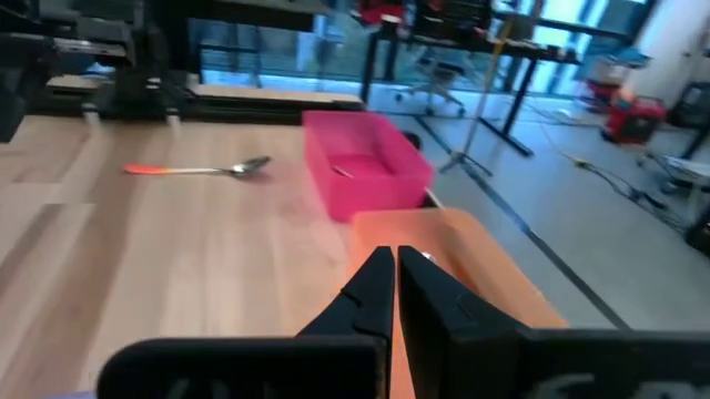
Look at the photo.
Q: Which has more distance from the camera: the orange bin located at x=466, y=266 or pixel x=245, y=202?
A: Pixel x=245, y=202.
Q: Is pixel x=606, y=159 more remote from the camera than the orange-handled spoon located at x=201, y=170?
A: Yes.
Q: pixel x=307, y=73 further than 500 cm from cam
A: No.
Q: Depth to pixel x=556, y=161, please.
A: 300.0 cm.
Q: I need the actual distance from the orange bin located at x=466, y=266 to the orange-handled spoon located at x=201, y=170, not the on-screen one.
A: 34.7 cm.
